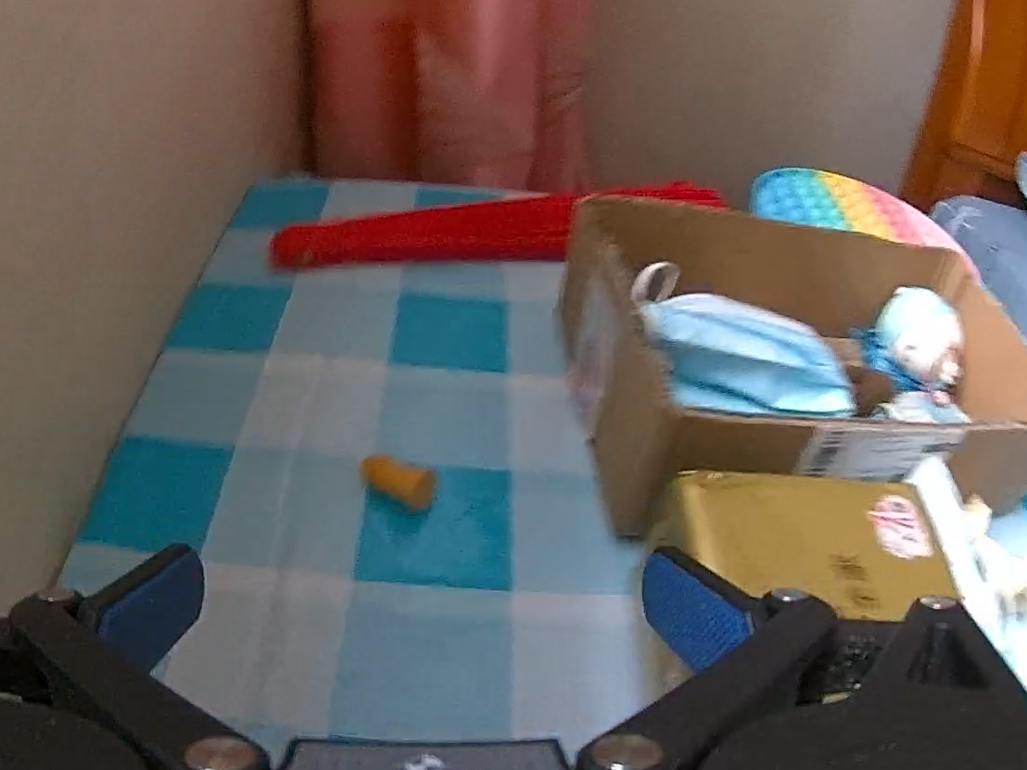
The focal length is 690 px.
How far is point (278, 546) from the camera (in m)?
0.233
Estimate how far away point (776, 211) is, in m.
0.422
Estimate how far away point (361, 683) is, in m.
0.197
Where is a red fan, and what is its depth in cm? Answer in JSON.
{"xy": [526, 228], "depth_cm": 37.1}
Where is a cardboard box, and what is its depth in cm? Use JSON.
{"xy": [825, 278], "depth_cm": 30.2}
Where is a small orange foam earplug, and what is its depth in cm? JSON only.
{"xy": [408, 484], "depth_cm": 24.4}
